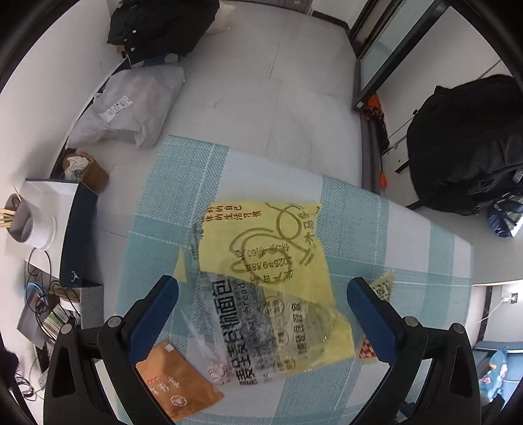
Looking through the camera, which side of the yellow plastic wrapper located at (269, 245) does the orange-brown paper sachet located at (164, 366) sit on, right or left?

left

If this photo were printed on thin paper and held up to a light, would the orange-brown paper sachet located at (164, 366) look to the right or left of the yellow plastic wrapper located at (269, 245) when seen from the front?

left

